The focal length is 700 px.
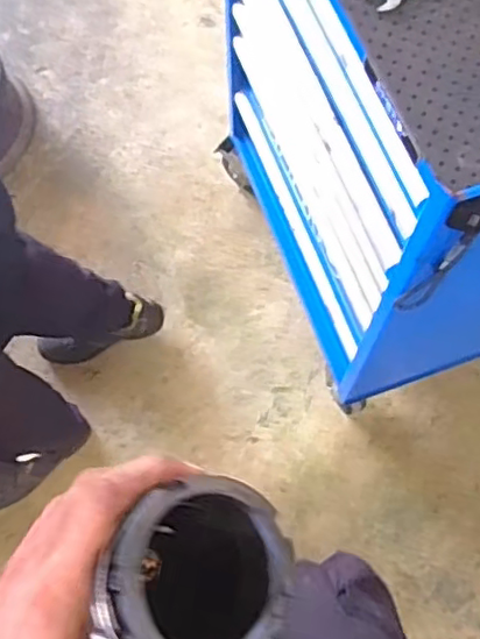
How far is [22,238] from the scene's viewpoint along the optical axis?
46.67 inches

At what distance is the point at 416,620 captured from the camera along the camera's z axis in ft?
4.680

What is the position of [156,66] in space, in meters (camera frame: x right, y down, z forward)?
(-0.226, -0.686, 1.898)

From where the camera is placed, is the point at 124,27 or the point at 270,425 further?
the point at 124,27

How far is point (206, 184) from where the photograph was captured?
1.759 metres

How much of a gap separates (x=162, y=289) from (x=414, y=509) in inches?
29.16

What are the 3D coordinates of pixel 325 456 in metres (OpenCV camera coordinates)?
(0.182, 0.292, 1.494)

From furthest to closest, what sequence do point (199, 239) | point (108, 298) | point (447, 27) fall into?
point (199, 239), point (108, 298), point (447, 27)

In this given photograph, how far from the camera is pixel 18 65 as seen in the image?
1.875 m

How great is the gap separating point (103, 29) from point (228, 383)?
3.652 feet

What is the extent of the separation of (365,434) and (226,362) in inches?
13.51

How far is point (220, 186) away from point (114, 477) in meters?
1.505

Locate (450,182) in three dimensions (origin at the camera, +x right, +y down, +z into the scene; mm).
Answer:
(197, -129, 656)

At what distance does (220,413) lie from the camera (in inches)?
59.82

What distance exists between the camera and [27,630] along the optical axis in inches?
11.40

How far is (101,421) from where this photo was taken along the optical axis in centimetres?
154.0

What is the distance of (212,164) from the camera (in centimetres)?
177.1

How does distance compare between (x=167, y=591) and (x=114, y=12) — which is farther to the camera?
(x=114, y=12)

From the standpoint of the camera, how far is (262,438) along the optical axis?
1518 millimetres

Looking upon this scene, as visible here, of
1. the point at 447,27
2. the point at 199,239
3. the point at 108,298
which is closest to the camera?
the point at 447,27

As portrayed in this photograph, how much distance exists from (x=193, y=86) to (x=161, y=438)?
946 mm

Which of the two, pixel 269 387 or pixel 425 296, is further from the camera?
pixel 269 387

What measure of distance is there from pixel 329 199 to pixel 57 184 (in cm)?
87.7
